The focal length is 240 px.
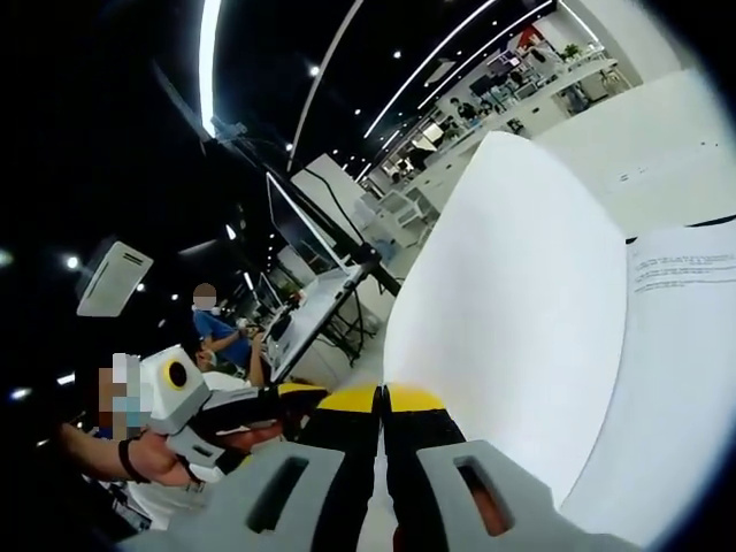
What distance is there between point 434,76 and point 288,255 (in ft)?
17.88

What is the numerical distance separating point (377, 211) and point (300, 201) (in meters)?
3.14

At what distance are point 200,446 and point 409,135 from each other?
598.3cm

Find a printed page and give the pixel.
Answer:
(677, 344)

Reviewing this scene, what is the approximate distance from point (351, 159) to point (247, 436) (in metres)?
5.74

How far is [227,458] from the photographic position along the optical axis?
0.379ft

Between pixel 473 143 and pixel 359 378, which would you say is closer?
pixel 359 378

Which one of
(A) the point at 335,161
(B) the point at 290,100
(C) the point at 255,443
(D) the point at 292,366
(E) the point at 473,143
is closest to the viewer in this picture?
(C) the point at 255,443

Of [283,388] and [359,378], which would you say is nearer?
[283,388]

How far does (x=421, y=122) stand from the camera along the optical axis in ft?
15.67

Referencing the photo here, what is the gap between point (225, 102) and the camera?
1864 mm

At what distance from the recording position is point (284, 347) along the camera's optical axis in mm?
467

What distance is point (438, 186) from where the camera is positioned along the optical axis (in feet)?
8.22

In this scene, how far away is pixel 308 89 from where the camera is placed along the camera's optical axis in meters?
2.43

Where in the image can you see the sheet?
(518, 299)

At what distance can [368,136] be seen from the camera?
4.90 meters

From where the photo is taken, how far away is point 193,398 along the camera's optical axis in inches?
6.31

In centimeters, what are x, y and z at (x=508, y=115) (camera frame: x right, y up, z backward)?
(132.6, 166.9, -176.0)

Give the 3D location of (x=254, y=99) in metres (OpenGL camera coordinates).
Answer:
(-1.554, 2.314, -2.155)
